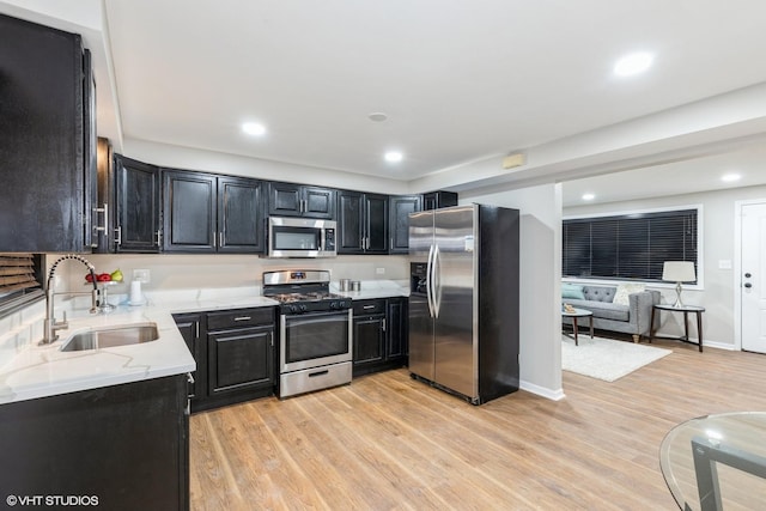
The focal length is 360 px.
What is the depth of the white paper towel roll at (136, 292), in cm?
317.6
